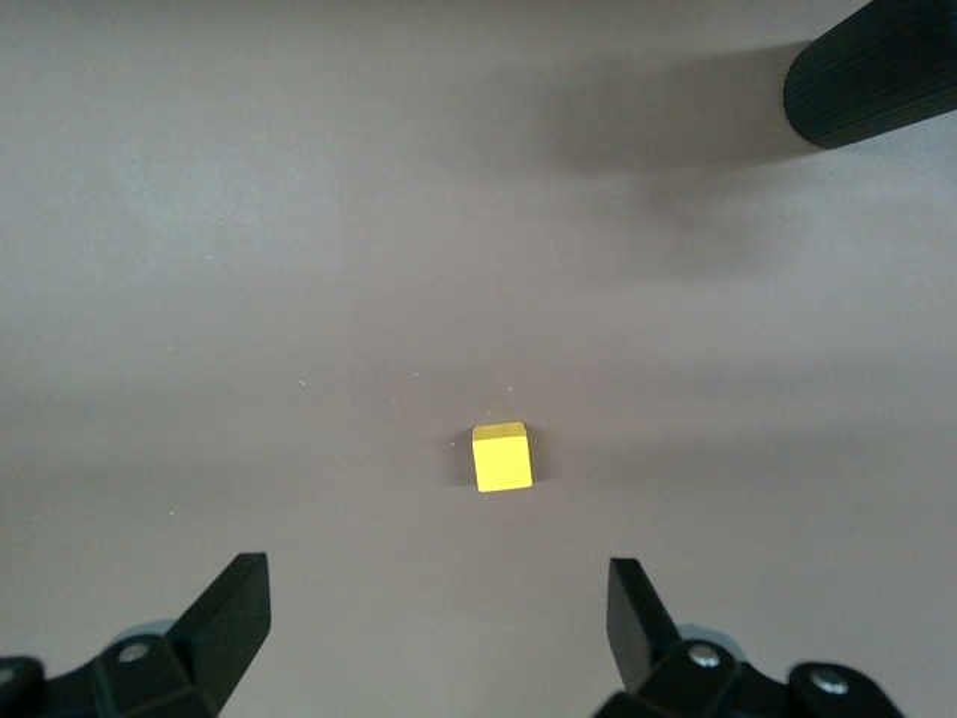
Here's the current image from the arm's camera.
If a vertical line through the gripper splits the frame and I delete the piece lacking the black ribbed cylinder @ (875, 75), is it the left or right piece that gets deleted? left
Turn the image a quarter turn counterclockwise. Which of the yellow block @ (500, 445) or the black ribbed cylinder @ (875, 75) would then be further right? the yellow block
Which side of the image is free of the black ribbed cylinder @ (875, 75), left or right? left
